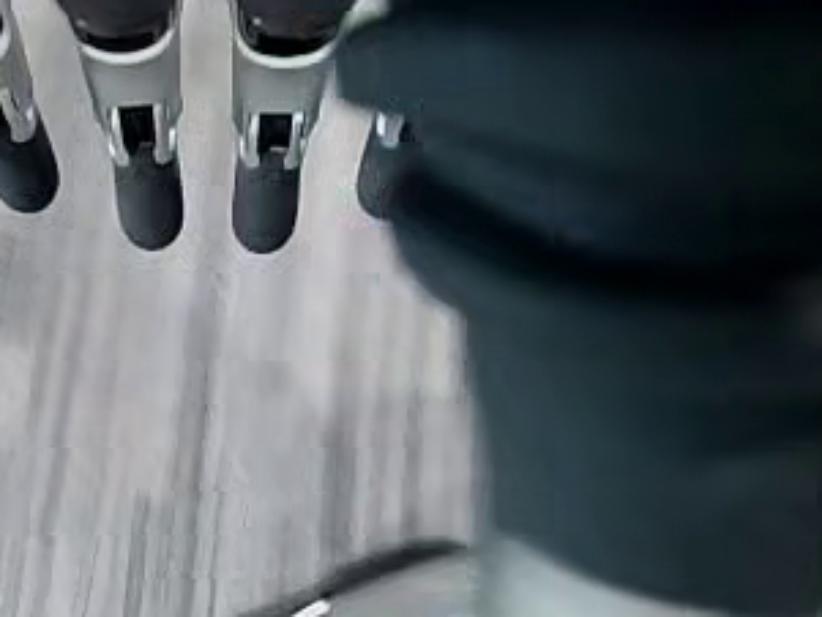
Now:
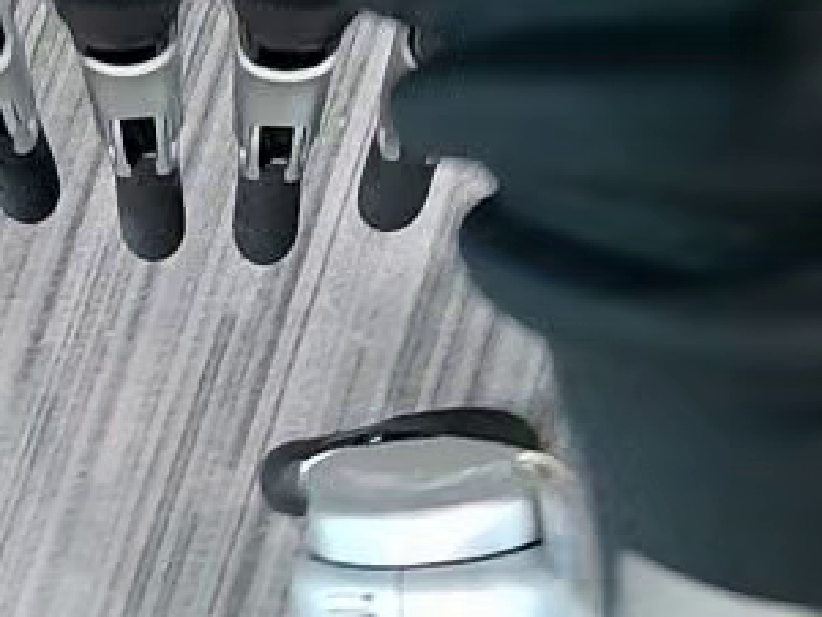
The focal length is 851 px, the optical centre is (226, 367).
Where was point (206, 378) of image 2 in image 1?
[134, 571]
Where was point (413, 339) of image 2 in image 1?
[337, 483]
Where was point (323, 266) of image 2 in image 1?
[229, 427]
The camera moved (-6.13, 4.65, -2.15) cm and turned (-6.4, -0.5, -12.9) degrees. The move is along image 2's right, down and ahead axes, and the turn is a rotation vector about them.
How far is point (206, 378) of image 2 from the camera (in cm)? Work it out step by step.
Match in image 1: (134, 571)
Lens distortion: small
With the camera's turn undone = (134, 571) rotated by (6.4, 0.5, 12.9) degrees = (111, 449)
Shift in x = 111 - 206 = -95 px
Pixels from centre = 111 - 226 = -115 px
Depth = (focal length * move right - pixels from centre * move ahead) / shift = (851 * (-6.13) - (-115) * (-2.15)) / (-95) = (-5216.63 - 247.25) / (-95) = -5463.88 / (-95) = 57.5 cm
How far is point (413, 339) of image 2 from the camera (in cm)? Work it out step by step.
Match in image 1: (337, 483)
Lens distortion: small
With the camera's turn undone = (337, 483) rotated by (6.4, 0.5, 12.9) degrees = (325, 410)
Shift in x = 325 - 413 = -88 px
Pixels from centre = 325 - 226 = 99 px
Depth = (focal length * move right - pixels from centre * move ahead) / shift = (851 * (-6.13) - 99 * (-2.15)) / (-88) = (-5216.63 - (-212.85)) / (-88) = -5003.78 / (-88) = 56.9 cm
